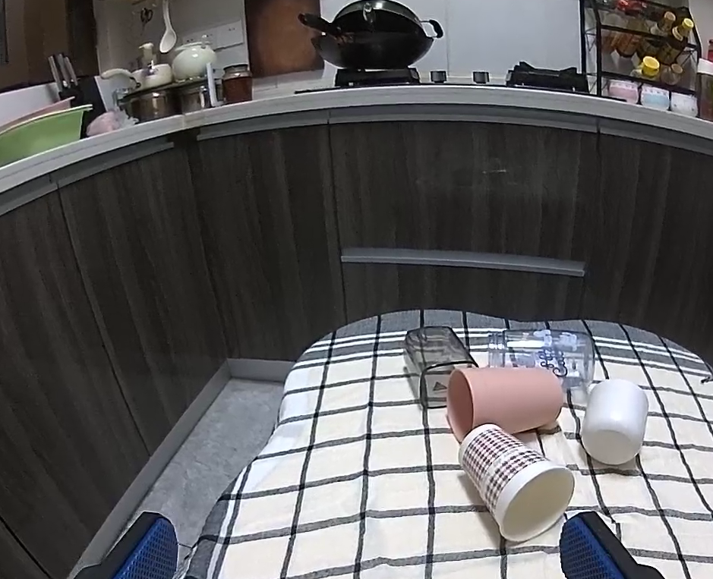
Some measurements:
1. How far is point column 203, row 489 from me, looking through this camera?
~100.8 cm
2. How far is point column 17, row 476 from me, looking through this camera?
~59.1 cm
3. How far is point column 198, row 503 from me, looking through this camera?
~96.7 cm
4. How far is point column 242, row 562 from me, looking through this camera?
~31.9 cm
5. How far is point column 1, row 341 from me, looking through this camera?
~59.5 cm
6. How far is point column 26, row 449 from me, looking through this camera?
~62.4 cm
